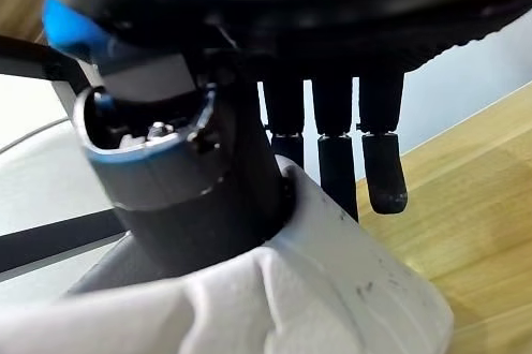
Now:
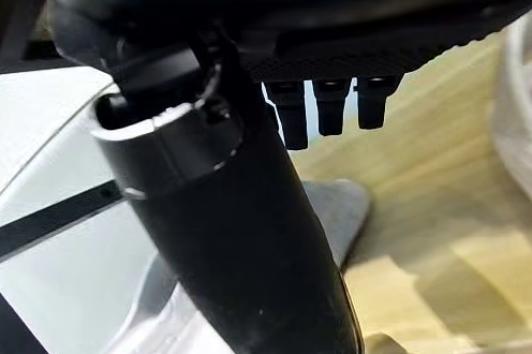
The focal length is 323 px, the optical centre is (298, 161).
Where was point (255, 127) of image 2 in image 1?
on the gripper
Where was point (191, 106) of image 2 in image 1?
moved
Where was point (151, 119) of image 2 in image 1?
moved
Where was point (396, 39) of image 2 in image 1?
on the gripper
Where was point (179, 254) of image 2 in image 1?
on the gripper
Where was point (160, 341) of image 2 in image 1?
out of view
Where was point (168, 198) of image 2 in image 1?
on the gripper
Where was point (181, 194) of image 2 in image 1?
on the gripper
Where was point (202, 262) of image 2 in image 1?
on the gripper
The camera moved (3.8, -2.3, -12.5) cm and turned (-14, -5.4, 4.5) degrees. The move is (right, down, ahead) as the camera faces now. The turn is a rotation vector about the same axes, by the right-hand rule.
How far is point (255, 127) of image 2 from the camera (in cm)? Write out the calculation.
In image 1: it moves with the camera, so can't triangulate
Depth by eye ~ 6.2 cm
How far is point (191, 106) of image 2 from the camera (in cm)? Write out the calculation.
In image 1: it moved, so can't triangulate
Depth by eye ~ 5.4 cm
